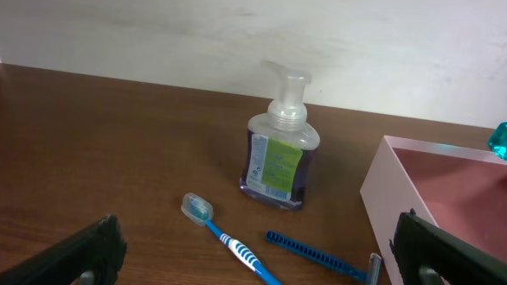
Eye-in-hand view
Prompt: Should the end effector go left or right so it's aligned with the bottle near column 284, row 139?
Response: right

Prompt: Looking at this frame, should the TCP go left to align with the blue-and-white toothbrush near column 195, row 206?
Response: yes

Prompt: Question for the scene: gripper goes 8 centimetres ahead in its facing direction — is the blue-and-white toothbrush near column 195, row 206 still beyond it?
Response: yes

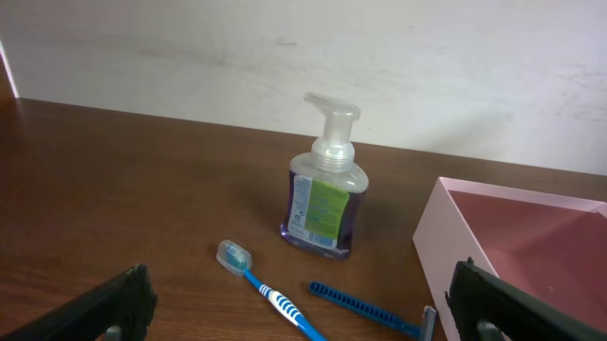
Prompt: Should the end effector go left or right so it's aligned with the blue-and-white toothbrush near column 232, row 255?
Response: left

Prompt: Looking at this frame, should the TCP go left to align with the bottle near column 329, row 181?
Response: no

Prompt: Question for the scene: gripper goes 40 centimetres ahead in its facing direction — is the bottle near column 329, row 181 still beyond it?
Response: no

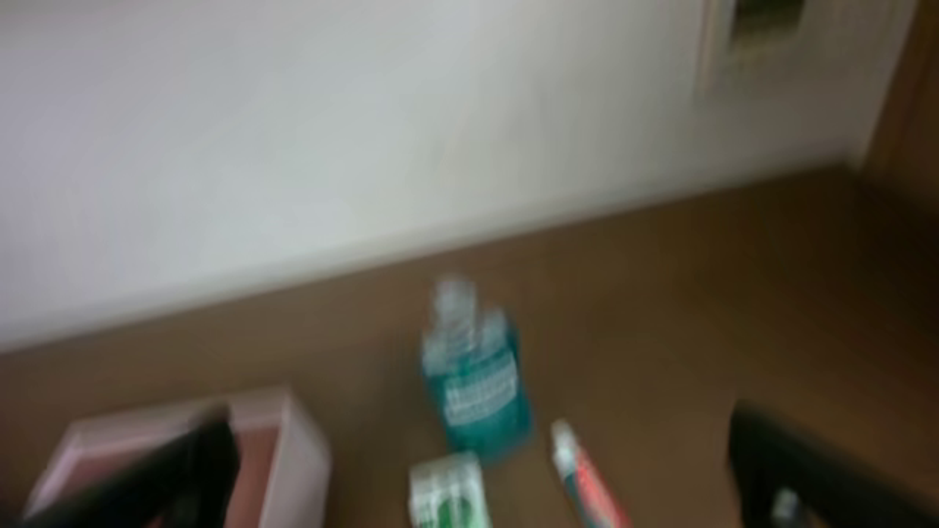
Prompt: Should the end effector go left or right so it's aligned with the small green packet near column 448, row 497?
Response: left

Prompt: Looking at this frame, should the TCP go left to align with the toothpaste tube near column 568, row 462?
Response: no

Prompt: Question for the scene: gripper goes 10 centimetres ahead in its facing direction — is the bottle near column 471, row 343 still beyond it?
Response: yes

